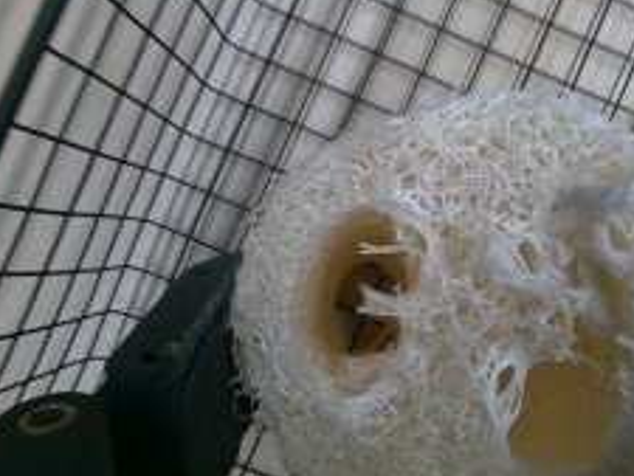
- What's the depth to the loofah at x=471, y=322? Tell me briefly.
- Around 6.2 centimetres.
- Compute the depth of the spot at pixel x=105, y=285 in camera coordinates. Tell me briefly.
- 17.1 centimetres or so.
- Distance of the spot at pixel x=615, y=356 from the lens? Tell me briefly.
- 6.2 centimetres or so.
